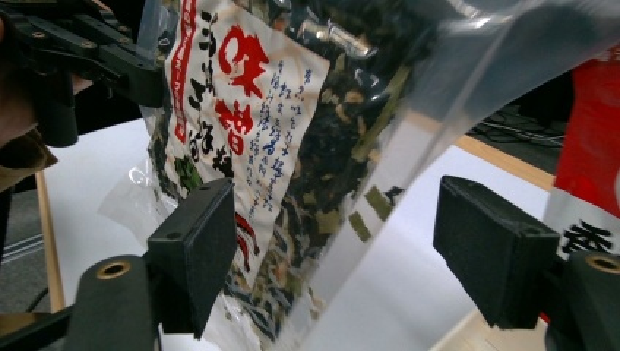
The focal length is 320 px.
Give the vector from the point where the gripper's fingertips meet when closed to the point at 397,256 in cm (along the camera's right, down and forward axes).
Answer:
(7.6, 7.2, 19.5)

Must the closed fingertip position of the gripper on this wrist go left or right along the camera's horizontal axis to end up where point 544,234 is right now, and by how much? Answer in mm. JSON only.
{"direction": "right", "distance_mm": 40}

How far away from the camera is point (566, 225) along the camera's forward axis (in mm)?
222

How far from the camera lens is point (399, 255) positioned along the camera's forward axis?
30.9 cm

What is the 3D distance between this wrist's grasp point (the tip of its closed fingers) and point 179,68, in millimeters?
114

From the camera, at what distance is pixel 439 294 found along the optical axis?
0.278m

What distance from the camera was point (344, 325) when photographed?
0.252 meters

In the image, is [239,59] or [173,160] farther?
[173,160]

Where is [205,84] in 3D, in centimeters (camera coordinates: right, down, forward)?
(-5.2, -4.6, 15.8)

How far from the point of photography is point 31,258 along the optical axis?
1103mm

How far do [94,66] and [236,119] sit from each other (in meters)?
0.100

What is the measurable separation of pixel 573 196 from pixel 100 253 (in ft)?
1.369

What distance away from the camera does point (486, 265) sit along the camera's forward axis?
0.075 metres

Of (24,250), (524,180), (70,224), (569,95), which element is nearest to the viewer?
(70,224)

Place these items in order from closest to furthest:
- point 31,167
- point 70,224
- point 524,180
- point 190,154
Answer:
point 190,154, point 31,167, point 70,224, point 524,180

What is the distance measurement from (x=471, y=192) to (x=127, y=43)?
0.217 meters

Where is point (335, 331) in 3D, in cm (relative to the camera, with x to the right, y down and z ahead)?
(2.0, 12.2, 24.9)

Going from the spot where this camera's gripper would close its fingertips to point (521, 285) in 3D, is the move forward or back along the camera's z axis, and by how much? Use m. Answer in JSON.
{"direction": "back", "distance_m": 0.044}

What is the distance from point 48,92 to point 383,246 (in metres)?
0.307

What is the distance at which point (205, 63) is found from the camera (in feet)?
0.510

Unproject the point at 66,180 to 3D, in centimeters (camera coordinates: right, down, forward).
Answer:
(-32.2, 0.7, 41.8)

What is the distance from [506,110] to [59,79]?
233.9 centimetres

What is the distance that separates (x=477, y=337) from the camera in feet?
0.818

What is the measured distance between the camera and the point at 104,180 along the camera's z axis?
1.368ft

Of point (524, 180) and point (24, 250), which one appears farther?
point (24, 250)
